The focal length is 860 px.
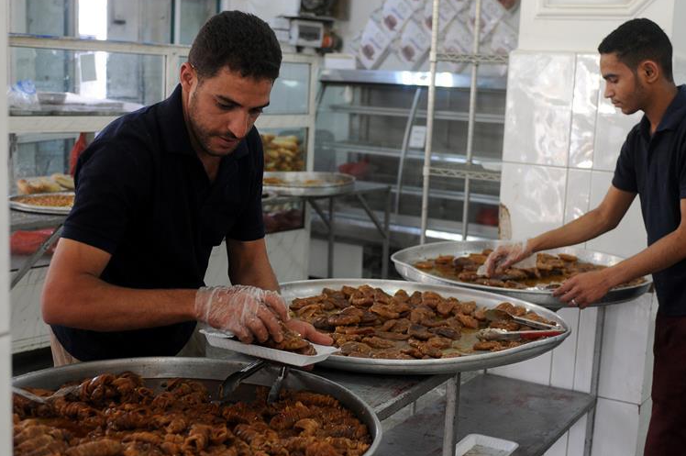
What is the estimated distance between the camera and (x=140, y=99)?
17.1ft

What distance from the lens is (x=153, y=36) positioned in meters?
9.43

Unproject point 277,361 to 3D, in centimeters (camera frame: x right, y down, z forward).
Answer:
(-14, 28, 180)

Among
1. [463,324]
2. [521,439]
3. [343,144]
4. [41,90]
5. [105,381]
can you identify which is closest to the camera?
[105,381]

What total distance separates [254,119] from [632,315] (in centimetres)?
224

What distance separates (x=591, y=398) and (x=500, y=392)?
0.39 metres

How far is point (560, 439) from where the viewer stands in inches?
151

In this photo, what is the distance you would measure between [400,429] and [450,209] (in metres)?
4.03

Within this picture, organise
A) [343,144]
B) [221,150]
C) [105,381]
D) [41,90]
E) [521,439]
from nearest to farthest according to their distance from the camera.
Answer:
[105,381] < [221,150] < [521,439] < [41,90] < [343,144]

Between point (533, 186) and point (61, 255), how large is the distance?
8.37 ft

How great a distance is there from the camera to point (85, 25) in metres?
8.64

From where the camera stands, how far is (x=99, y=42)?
15.9 ft

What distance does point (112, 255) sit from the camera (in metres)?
2.03

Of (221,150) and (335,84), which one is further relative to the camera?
(335,84)

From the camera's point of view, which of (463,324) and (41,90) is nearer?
(463,324)

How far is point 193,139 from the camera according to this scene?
2086 millimetres

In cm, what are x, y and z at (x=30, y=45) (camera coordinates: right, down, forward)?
(-166, -97, 460)

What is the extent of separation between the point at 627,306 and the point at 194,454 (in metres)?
2.60

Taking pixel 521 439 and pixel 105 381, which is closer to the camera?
pixel 105 381

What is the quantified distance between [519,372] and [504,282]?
3.47 ft

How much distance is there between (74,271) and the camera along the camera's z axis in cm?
182

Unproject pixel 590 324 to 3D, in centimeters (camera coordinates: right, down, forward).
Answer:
(108, 42, 378)

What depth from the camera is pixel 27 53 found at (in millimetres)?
4632
